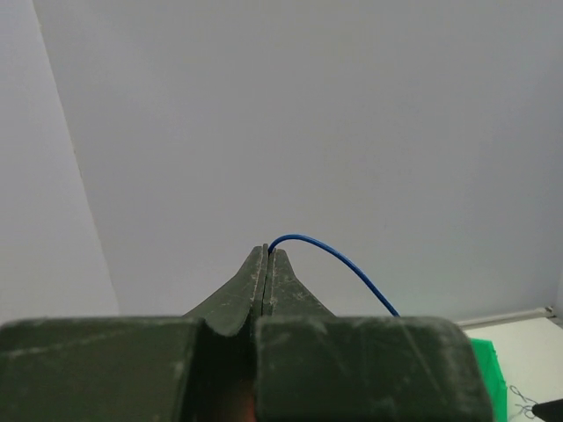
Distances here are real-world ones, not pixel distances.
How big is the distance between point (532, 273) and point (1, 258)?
1175 mm

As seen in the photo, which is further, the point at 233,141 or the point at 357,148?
the point at 357,148

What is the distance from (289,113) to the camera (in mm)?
696

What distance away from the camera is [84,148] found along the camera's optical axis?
659 mm

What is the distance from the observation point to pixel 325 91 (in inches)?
27.15

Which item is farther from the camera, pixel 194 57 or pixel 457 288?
pixel 457 288

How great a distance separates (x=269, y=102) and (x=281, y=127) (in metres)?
0.056

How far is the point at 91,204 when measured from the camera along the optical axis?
701 mm

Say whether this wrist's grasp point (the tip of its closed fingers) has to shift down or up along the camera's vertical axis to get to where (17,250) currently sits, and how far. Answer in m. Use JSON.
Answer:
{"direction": "down", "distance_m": 0.029}

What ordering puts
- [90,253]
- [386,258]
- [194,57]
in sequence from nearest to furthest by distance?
[194,57], [90,253], [386,258]

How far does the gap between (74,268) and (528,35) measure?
1.002 meters

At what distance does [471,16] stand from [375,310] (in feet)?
2.305

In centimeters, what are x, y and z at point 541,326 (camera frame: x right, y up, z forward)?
(69.0, -29.7, 91.3)

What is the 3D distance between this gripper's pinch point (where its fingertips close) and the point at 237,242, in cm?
64.3

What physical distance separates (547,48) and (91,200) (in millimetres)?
1008

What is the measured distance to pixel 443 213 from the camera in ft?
2.748

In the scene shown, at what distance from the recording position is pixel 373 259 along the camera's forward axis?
855 millimetres

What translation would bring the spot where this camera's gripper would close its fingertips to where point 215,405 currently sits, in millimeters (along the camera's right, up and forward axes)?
(-4, -12, -98)

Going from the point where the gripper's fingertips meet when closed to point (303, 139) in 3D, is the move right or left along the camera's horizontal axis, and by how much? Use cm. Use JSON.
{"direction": "right", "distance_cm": 4.8}

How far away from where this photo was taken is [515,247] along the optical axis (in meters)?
0.908

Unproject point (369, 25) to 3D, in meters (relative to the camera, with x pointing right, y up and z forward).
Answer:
(0.163, 0.366, 0.655)

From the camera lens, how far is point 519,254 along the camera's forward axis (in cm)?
91.8

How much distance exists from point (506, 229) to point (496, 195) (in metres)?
0.106

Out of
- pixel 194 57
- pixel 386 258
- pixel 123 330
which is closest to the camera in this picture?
pixel 123 330

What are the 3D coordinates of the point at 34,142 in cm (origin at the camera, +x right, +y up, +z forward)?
(-38.2, 11.2, 52.3)

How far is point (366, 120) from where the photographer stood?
2.377ft

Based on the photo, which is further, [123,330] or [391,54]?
[391,54]
